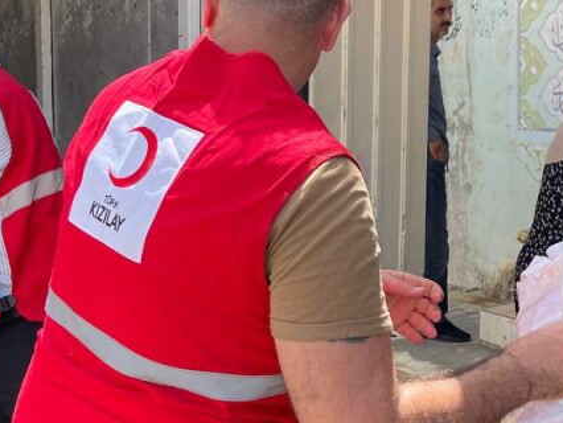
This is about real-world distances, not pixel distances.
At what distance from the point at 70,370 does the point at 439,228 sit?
4460mm

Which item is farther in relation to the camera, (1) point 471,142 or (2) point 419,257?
(1) point 471,142

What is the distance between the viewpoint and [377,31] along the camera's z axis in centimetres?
388

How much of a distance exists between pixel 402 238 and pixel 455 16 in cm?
309

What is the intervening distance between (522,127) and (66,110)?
8.95 ft

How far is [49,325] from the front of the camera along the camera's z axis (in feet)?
5.43

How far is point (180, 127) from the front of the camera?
1.49 metres

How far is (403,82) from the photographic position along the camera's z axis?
159 inches

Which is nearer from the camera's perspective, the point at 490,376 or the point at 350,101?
the point at 490,376

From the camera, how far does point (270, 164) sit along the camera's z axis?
1.39 meters

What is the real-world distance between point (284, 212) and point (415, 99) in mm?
2811

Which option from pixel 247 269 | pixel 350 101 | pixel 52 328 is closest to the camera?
pixel 247 269

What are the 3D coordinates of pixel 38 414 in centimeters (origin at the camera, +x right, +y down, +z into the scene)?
(-35, 30, 161)

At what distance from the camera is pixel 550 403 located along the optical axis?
161 centimetres

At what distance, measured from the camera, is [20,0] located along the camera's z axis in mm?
5423

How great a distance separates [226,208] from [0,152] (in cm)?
166

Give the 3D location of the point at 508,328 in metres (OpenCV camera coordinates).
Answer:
(1.16, 0.60, 5.48)

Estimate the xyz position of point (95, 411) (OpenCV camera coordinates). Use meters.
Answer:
(-0.25, 0.27, 1.50)

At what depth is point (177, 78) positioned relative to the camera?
61.1 inches

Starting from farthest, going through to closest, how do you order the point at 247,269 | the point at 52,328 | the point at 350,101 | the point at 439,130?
the point at 439,130, the point at 350,101, the point at 52,328, the point at 247,269

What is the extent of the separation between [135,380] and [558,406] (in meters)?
0.63

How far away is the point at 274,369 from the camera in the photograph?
1.47 metres

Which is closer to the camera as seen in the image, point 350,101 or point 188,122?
point 188,122
